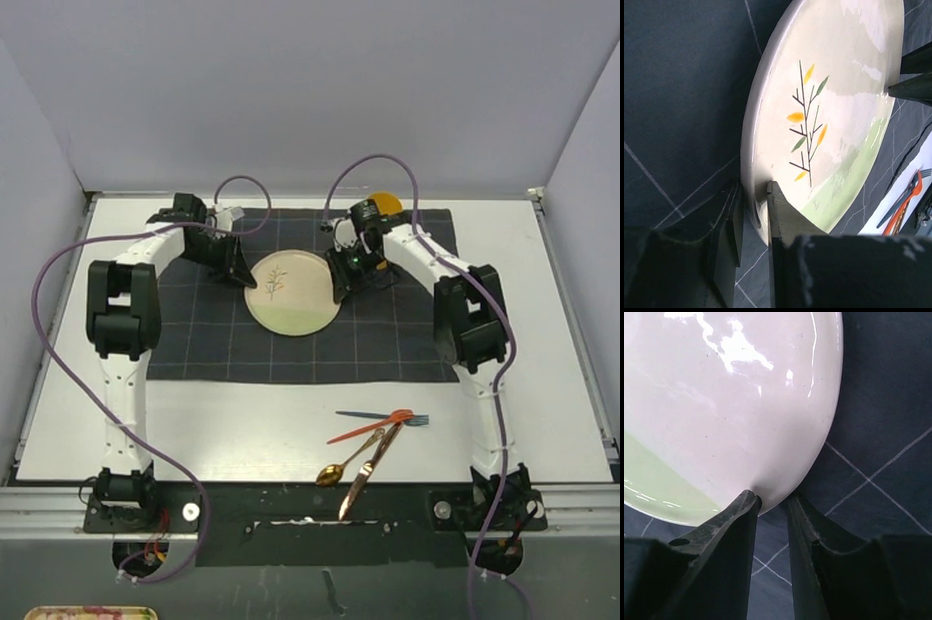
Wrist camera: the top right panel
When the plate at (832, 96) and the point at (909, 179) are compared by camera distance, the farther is the point at (909, 179).
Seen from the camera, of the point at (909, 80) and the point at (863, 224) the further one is the point at (863, 224).
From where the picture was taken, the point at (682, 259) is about 0.046 m away.
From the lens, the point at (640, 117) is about 0.101 m away.
